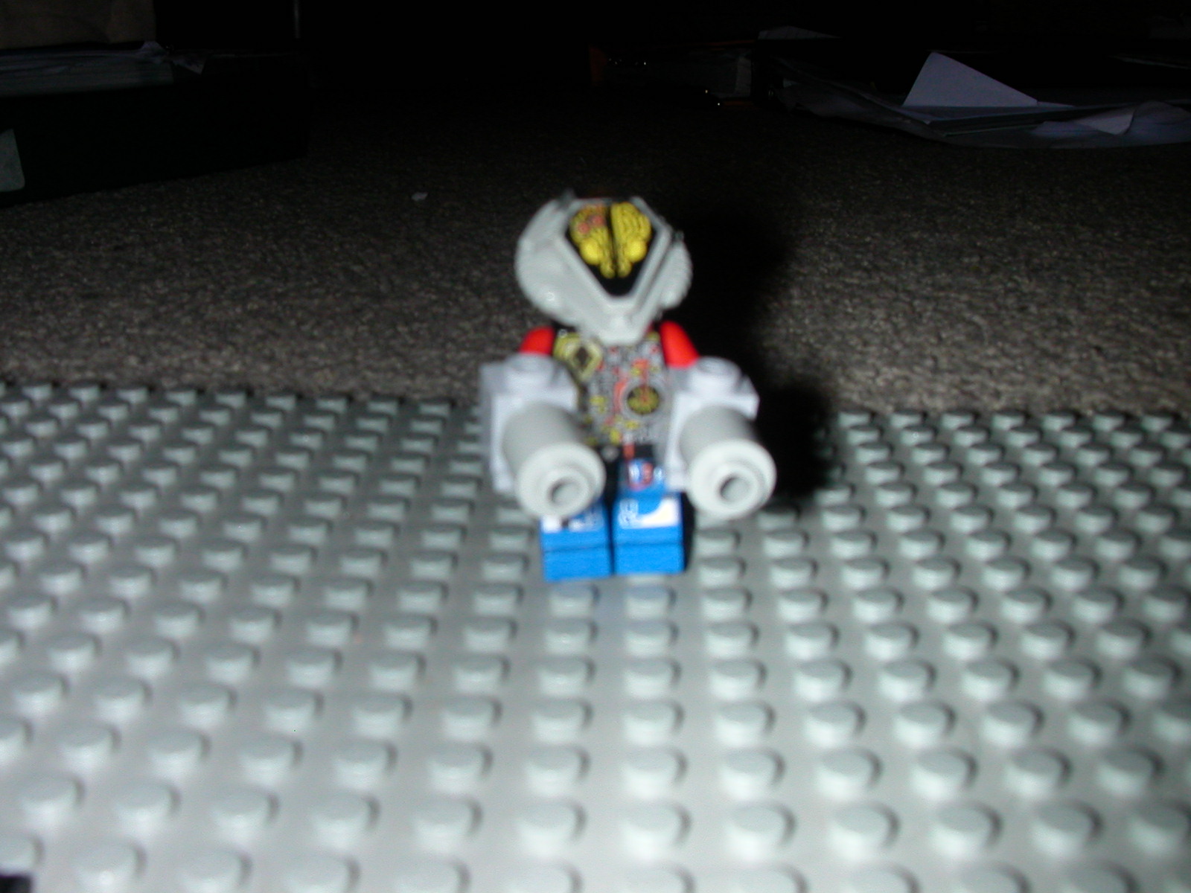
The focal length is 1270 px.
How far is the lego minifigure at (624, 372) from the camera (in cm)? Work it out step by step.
Edges: (626, 198), (626, 575)
Actual size ~ 3.8 cm
Size in the image = 575 - 198 = 377 px
Distance from the camera = focal length * actual size / size in the image = 1270 * 3.8 / 377 = 12.8 cm
